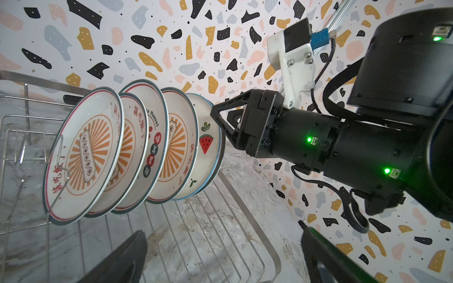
the dish rack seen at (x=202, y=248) side-to-side offset from the fingertips = left 41 millimetres
the orange sunburst seen at (x=92, y=143) depth along approach from the jaw tips = 149 millimetres
tool-frame up/down offset to the dish rack = down 222 millimetres
axial distance tip to the dish rack = 141 millimetres
